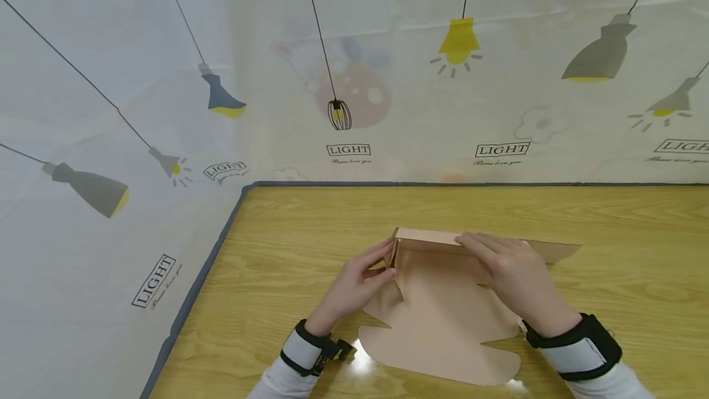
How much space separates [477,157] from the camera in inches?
21.06

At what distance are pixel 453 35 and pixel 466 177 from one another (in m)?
0.305

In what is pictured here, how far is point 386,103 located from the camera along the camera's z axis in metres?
0.471

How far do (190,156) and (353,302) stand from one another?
434 millimetres

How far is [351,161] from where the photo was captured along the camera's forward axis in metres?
0.605

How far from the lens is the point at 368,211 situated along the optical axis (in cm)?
62.3

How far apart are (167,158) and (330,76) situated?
331 mm

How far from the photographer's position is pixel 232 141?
555mm

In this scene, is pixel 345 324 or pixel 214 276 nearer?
pixel 345 324

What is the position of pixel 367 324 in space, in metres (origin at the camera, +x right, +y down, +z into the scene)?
(0.023, 0.235, 0.470)

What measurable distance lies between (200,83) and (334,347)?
1.622ft

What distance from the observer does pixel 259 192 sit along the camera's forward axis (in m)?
0.708

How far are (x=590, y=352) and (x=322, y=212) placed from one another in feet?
1.628

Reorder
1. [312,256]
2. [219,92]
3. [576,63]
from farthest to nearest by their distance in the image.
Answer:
[312,256] → [219,92] → [576,63]

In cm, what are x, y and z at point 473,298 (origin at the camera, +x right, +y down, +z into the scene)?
(20.3, 18.7, 47.3)

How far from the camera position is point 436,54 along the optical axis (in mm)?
392

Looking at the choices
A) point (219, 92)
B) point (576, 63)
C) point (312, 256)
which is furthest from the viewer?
point (312, 256)

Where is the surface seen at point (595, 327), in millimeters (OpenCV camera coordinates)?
(271, 159, 312)

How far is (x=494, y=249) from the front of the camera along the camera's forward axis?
355mm

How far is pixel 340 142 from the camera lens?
1.851ft

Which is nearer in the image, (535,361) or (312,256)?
(535,361)

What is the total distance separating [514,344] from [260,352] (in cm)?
41.0
